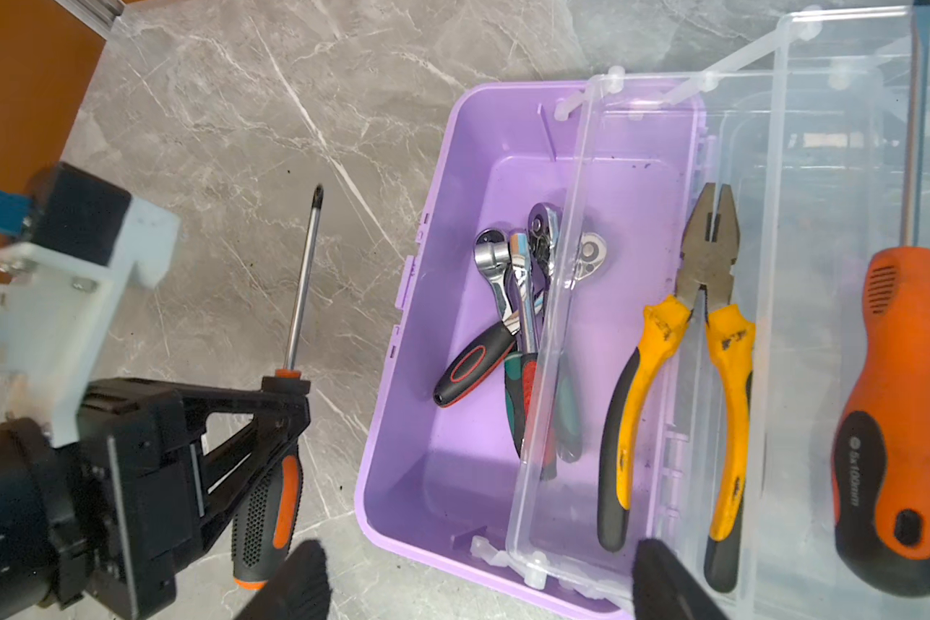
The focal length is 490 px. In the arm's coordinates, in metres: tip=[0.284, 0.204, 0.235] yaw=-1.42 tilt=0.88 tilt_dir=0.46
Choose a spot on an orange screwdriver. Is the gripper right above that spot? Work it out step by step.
Orange screwdriver: at (897, 431)
Spot straight below the gripper: (600, 505)
Error right in the picture ≈ 0.104 m
Error up in the picture ≈ 0.027 m
Picture right, in the arm's axes = (cos(yaw), sin(yaw)) = (cos(-1.42), sin(-1.42)) = (0.150, -0.989)
Picture up, in the arm's axes = (-sin(yaw), cos(yaw)) = (0.989, 0.150)
Move = error right · picture right + error up · picture up = 0.104 · (0.150, -0.989) + 0.027 · (0.989, 0.150) = (0.042, -0.099) m
Target = tip + move = (0.284, 0.204) + (0.042, -0.099) = (0.326, 0.105) m
Length of the move = √(0.042² + (-0.099)²) = 0.108 m
Lined up (within 0.02 m)? 0.108 ≥ 0.02, so no
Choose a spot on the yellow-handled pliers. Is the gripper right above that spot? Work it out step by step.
Yellow-handled pliers: at (714, 232)
Spot straight below the gripper: (600, 505)
Error right in the picture ≈ 0.072 m
Error up in the picture ≈ 0.115 m
Picture right, in the arm's axes = (cos(yaw), sin(yaw)) = (cos(-1.42), sin(-1.42)) = (0.150, -0.989)
Picture up, in the arm's axes = (-sin(yaw), cos(yaw)) = (0.989, 0.150)
Move = error right · picture right + error up · picture up = 0.072 · (0.150, -0.989) + 0.115 · (0.989, 0.150) = (0.125, -0.054) m
Target = tip + move = (0.284, 0.204) + (0.125, -0.054) = (0.409, 0.150) m
Length of the move = √(0.125² + (-0.054)²) = 0.136 m
Lined up (within 0.02 m)? 0.136 ≥ 0.02, so no
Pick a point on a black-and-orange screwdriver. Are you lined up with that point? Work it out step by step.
Black-and-orange screwdriver: at (266, 518)
Spot straight below the gripper: (600, 505)
Error right in the picture ≈ -0.146 m
Error up in the picture ≈ -0.001 m
Picture right, in the arm's axes = (cos(yaw), sin(yaw)) = (cos(-1.42), sin(-1.42)) = (0.150, -0.989)
Picture up, in the arm's axes = (-sin(yaw), cos(yaw)) = (0.989, 0.150)
Move = error right · picture right + error up · picture up = -0.146 · (0.150, -0.989) + (-0.001) · (0.989, 0.150) = (-0.023, 0.144) m
Target = tip + move = (0.284, 0.204) + (-0.023, 0.144) = (0.261, 0.348) m
Length of the move = √((-0.023)² + 0.144²) = 0.146 m
Lined up (within 0.02 m)? 0.146 ≥ 0.02, so no
